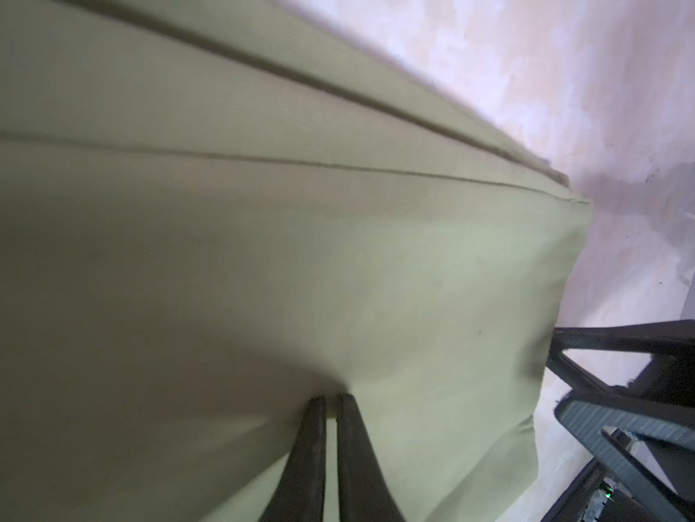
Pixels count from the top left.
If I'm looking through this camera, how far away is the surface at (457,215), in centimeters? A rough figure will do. 10 cm from the camera.
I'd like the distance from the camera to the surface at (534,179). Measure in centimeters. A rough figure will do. Roughly 12 cm from the viewpoint.
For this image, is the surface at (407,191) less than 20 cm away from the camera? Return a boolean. true
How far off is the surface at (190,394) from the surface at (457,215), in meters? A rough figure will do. Roughly 0.09 m.
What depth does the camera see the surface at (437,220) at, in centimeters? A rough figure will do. Approximately 10 cm.
